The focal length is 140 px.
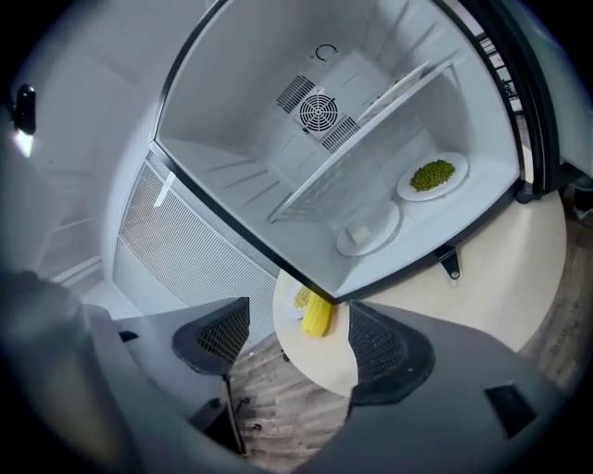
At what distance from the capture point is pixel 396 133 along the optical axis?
0.23 metres

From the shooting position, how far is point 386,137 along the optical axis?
0.788ft

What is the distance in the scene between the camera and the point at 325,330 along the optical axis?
0.849ft

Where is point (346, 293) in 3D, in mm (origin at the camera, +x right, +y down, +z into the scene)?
(86, 104, 231)

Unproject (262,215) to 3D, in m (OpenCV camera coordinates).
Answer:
(-0.056, -0.031, 0.217)

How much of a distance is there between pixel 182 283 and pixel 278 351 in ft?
4.62

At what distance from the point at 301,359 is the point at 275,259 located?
0.23 metres

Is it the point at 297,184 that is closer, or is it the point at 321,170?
the point at 321,170

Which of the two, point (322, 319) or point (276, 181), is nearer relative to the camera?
point (322, 319)

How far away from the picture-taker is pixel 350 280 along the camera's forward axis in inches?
9.27

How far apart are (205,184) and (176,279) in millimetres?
1852

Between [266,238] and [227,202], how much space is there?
0.249ft

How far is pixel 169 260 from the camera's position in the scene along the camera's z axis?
4.136 feet

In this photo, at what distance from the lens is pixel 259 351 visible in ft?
5.29

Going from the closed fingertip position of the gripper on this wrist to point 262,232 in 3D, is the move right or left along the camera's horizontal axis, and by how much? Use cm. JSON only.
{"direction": "left", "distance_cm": 4.4}

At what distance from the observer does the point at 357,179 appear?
310mm

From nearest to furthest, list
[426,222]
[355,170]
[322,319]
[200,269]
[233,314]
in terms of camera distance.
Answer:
[233,314]
[426,222]
[322,319]
[355,170]
[200,269]

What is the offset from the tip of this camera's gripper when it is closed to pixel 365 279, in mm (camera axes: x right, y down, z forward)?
(121, 22, 109)

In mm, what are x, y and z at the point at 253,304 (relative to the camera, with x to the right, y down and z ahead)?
(-515, 809, 1485)

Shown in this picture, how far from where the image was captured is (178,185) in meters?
1.08

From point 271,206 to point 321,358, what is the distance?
0.999ft

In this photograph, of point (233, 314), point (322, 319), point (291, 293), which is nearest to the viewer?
point (233, 314)

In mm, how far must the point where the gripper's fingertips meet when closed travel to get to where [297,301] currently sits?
322

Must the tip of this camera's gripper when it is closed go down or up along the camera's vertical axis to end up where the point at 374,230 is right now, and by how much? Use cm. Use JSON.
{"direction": "up", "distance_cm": 6.0}

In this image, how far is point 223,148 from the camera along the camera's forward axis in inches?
9.57

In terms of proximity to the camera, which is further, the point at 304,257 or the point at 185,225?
the point at 185,225

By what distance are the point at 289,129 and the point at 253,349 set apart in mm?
2539
